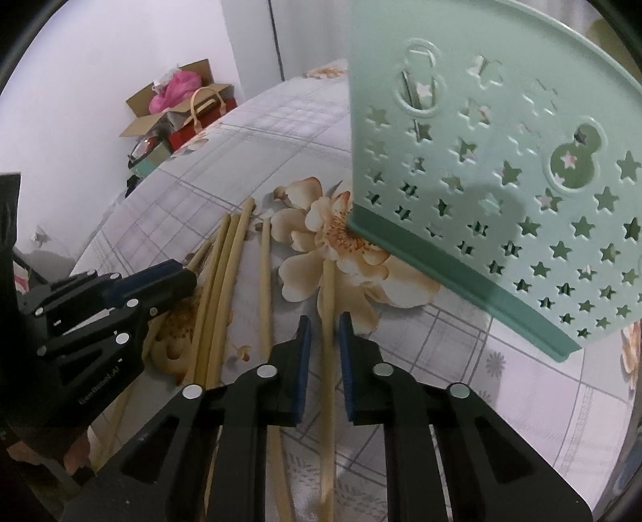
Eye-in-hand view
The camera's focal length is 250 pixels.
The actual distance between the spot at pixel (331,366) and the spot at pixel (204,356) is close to 7 cm.
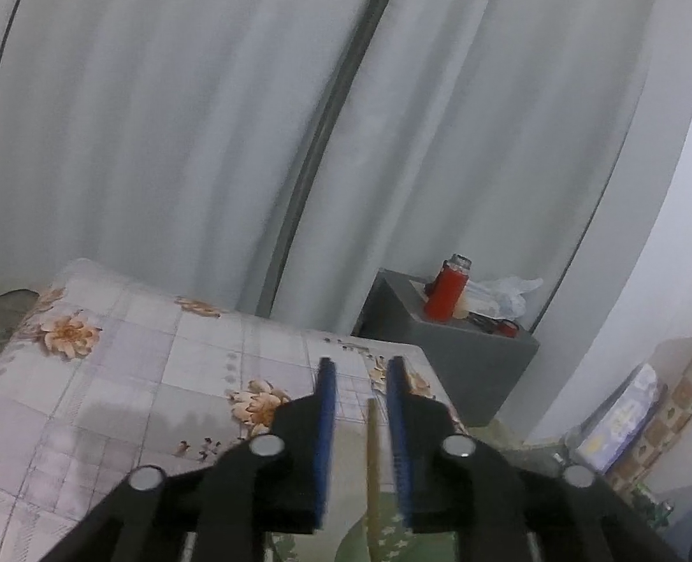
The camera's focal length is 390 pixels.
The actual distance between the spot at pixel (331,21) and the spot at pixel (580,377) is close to 141 cm.
